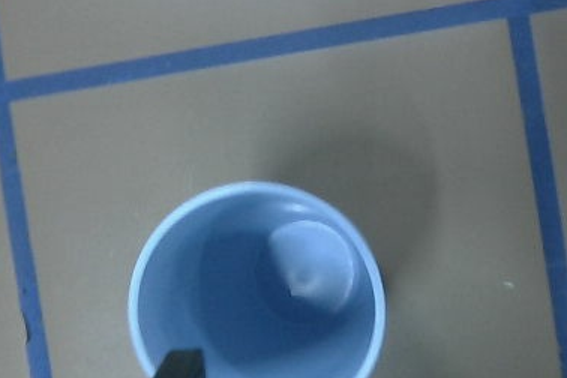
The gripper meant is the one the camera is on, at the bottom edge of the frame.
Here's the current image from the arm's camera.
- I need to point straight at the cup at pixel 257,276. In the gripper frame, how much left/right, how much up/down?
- Left 6.3 cm / down 2.8 cm
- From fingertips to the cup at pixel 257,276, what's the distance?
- Around 16.4 cm
